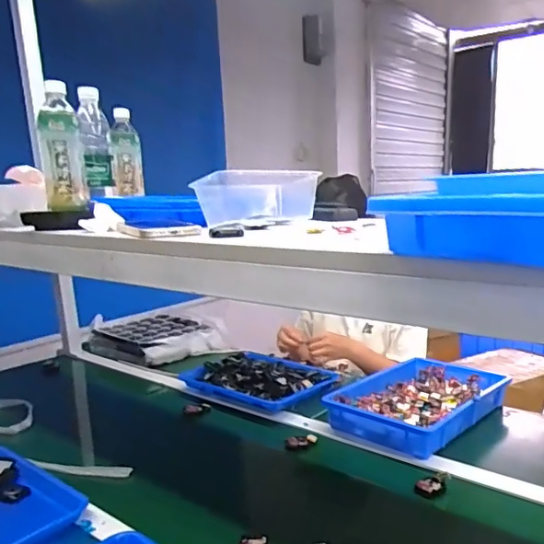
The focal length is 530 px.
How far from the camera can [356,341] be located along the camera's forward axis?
4.269 ft

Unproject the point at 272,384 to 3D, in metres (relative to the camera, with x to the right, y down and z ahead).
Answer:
(0.003, 0.245, 1.136)

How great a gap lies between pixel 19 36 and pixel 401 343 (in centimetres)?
118.7

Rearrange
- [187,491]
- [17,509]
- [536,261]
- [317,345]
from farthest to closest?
[317,345] > [187,491] > [17,509] > [536,261]

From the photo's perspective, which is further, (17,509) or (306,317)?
(306,317)

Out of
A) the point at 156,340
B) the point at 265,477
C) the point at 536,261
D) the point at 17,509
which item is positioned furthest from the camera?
the point at 156,340

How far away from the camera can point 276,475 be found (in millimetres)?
1043

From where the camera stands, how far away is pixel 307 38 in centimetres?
274.6

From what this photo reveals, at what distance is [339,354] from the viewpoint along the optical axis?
128.8 centimetres

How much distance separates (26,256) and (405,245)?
792 mm

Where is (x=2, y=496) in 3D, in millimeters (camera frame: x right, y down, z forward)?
(-428, 360, 851)

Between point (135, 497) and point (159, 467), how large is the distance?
60 millimetres

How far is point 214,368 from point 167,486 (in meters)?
0.389

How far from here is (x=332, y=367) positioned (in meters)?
1.294

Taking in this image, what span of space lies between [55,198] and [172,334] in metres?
0.708

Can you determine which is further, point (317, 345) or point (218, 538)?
point (317, 345)

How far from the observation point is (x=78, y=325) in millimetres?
1625

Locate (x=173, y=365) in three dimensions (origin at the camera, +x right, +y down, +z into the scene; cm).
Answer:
(-26.2, 25.5, 143.3)

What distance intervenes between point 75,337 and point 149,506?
2.833ft

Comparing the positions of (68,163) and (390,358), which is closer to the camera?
(68,163)

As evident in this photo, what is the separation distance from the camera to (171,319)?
5.313ft

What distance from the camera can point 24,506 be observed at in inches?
33.15

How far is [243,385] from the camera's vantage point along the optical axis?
1.164m
